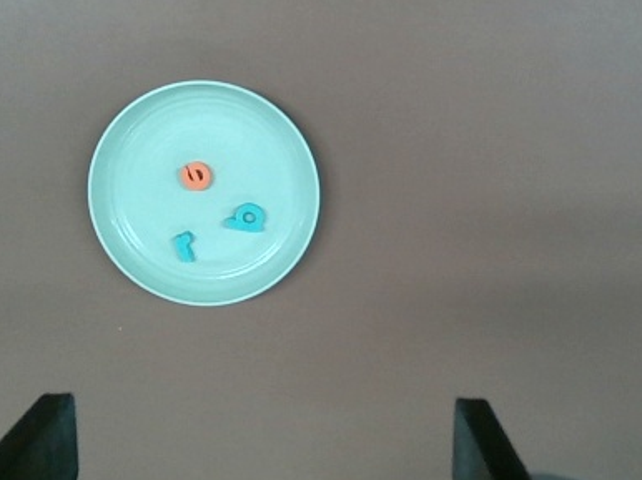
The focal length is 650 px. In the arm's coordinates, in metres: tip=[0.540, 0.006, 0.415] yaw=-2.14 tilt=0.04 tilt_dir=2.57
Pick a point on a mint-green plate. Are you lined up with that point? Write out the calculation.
Mint-green plate: pixel (218, 125)
Where the gripper would land: (296, 177)
Offset right in the picture ≈ -0.067 m
Offset up in the picture ≈ 0.046 m
Picture right, in the arm's axes = (cos(yaw), sin(yaw)) = (cos(-2.14), sin(-2.14)) = (-0.539, -0.842)
Picture up, in the arm's axes = (-sin(yaw), cos(yaw)) = (0.842, -0.539)
Move = offset right × picture right + offset up × picture up = -0.067 × (-0.539, -0.842) + 0.046 × (0.842, -0.539) = (0.075, 0.032) m
Goal = tip + move = (0.540, 0.006) + (0.075, 0.032) = (0.615, 0.038) m
Length of the move = √(0.075² + 0.032²) = 0.082 m
Lined up (within 0.02 m)? 0.082 ≥ 0.02, so no
